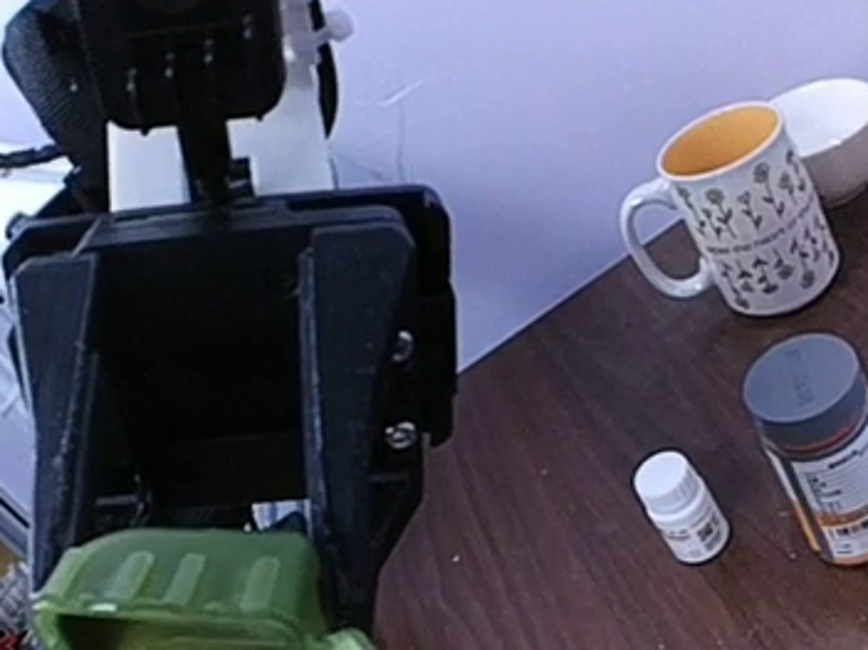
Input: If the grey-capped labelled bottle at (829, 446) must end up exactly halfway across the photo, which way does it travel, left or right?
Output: Left.
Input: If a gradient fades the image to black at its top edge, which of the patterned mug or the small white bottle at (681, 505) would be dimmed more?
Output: The patterned mug.
